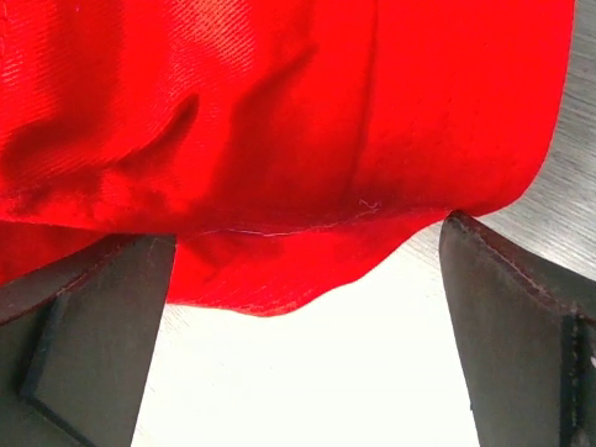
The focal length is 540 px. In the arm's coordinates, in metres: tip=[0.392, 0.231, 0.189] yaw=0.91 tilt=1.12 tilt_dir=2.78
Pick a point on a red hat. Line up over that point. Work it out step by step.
Red hat: at (217, 48)
Going straight down, the gripper lands at: (315, 222)
Error right in the image ≈ 0.011 m (measured parallel to the ground, though from here the point appears left of the landing spot)
Error up in the image ≈ 0.033 m
Image right, in the arm's axes = (cos(yaw), sin(yaw)) = (cos(0.91), sin(0.91)) = (0.614, 0.790)
Image up, in the arm's axes = (-sin(yaw), cos(yaw)) = (-0.790, 0.614)
Move = error right × image right + error up × image up = 0.011 × (0.614, 0.790) + 0.033 × (-0.790, 0.614) = (-0.019, 0.029) m
Goal = tip + move = (0.392, 0.231) + (-0.019, 0.029) = (0.373, 0.260) m
Length of the move = √((-0.019)² + 0.029²) = 0.035 m
Lined up before the move (within 0.02 m)? 0.035 ≥ 0.02, so no
